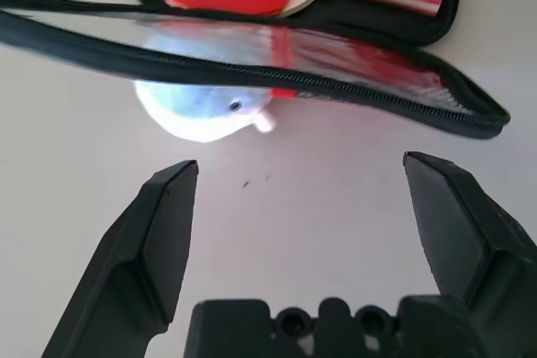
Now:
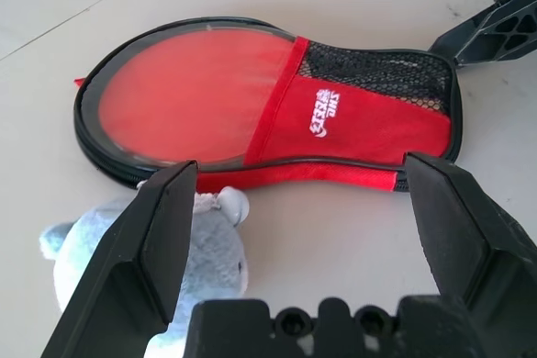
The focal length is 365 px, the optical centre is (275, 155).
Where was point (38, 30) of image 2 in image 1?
out of view
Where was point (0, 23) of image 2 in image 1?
out of view
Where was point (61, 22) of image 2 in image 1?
out of view
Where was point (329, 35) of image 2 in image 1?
out of view
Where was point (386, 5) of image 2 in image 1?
out of view
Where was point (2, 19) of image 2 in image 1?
out of view
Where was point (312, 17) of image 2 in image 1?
out of view
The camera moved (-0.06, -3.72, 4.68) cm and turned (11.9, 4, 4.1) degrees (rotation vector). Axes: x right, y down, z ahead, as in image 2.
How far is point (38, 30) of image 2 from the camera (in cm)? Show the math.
In image 1: out of view, so can't triangulate
Depth by eye ≈ 39.9 cm
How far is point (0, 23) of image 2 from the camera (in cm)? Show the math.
In image 1: out of view, so can't triangulate
Depth by eye ≈ 41.6 cm
